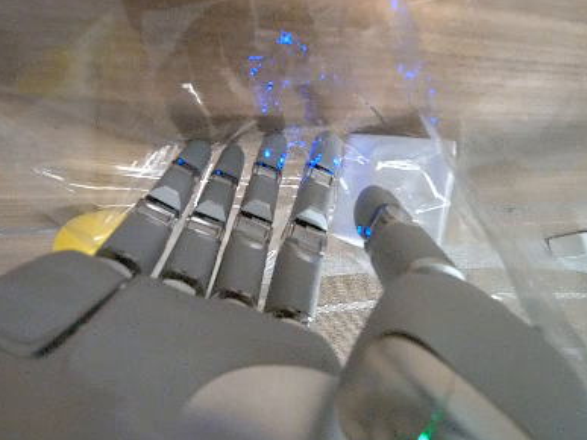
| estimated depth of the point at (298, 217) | 125 millimetres. |
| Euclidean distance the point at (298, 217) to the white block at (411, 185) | 66 millimetres. |
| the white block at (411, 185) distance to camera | 163 millimetres. |
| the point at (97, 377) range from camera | 51 millimetres. |
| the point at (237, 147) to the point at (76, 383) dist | 105 millimetres. |
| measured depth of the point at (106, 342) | 55 millimetres. |
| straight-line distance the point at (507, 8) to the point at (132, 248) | 125 millimetres. |
